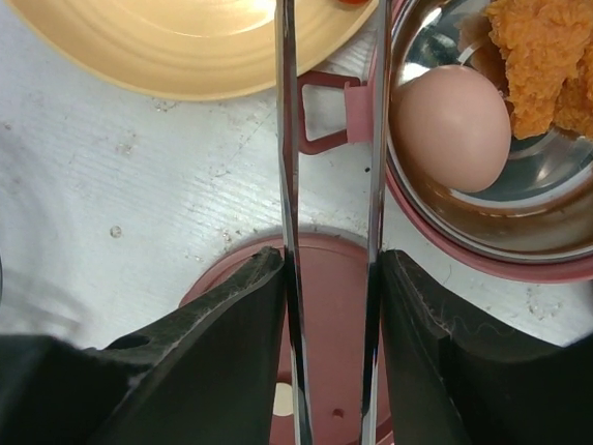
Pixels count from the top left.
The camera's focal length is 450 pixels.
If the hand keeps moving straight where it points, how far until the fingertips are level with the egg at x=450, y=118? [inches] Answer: About 2.5 in.
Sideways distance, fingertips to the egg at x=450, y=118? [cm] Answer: 4.9 cm right.
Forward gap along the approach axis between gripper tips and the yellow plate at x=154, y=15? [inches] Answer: About 4.9 in.
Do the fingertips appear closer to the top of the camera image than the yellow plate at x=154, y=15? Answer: No.
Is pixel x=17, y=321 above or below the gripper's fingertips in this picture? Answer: Below.
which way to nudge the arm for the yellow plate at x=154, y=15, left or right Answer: Left.
